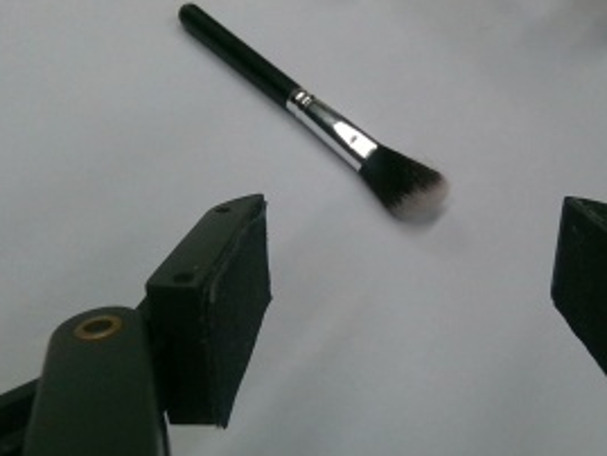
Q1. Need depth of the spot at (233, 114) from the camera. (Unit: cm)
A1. Estimated at 22.6 cm.

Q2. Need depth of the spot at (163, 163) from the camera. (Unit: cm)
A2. Estimated at 20.6 cm.

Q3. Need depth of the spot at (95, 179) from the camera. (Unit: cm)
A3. Estimated at 19.7 cm.

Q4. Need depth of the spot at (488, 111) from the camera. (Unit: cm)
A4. Estimated at 25.8 cm.

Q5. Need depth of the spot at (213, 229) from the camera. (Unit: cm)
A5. Estimated at 9.2 cm.

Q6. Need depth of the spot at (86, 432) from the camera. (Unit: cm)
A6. Estimated at 5.6 cm.

